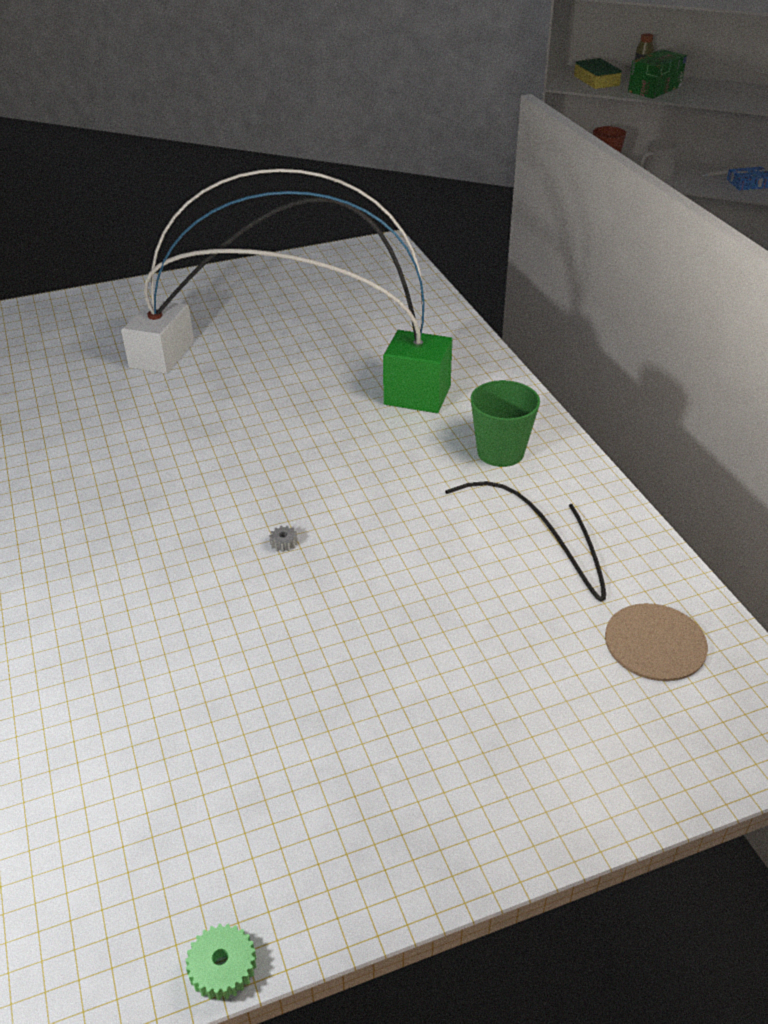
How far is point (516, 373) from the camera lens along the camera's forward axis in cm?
138.9

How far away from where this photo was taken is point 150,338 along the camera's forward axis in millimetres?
1363

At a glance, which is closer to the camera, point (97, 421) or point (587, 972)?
point (97, 421)

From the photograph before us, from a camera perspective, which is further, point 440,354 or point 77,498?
point 440,354

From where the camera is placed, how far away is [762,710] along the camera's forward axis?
93.9 cm

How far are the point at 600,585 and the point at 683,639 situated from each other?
10.7 centimetres

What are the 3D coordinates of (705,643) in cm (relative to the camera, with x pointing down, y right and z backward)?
(13.4, 32.8, -99.9)

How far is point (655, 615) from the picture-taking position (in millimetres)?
1029

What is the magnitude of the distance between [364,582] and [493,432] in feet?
0.84

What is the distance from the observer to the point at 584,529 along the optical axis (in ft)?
3.71

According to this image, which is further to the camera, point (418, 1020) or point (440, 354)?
point (418, 1020)

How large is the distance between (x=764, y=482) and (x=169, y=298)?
2.800ft

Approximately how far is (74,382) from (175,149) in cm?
279.7

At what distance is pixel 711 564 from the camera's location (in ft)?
4.86

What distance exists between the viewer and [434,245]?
3197 millimetres

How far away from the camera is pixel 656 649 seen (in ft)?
3.26

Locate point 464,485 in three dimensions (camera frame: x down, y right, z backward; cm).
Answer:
(-3.2, 9.8, -119.3)

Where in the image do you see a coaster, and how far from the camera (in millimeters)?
(656, 642), 1000 millimeters
